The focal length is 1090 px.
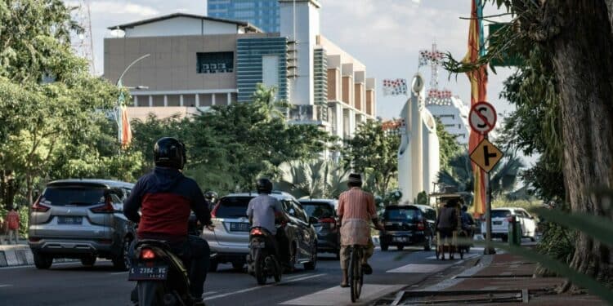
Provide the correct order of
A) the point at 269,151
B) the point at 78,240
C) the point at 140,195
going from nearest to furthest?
1. the point at 140,195
2. the point at 78,240
3. the point at 269,151

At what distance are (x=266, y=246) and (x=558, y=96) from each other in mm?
5100

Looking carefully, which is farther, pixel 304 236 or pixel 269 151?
pixel 269 151

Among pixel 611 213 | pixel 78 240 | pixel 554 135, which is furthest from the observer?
pixel 78 240

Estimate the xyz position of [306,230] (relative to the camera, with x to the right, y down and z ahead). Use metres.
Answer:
(0.01, 1.50, 21.05)

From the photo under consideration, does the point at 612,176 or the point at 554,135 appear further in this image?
the point at 554,135

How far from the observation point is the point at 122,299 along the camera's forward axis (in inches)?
542

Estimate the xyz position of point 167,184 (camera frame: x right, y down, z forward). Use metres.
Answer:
(-0.93, 0.21, 7.33)

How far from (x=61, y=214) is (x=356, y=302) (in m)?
8.71

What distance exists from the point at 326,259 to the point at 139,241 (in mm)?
21984

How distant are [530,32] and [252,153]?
5844cm

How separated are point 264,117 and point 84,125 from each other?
130ft

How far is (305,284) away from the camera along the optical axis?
17531mm

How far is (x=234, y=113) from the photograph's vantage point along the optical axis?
7112cm

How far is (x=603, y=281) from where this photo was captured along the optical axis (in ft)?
41.1

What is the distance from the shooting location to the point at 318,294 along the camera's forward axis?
49.1ft

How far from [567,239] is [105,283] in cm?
695

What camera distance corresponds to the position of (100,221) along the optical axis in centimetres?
2050

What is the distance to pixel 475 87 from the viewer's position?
40188 mm

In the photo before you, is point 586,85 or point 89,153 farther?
point 89,153

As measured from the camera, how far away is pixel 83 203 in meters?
20.6

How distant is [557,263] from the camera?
1339 mm

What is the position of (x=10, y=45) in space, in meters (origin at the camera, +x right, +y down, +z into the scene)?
(-8.25, -3.00, 30.39)
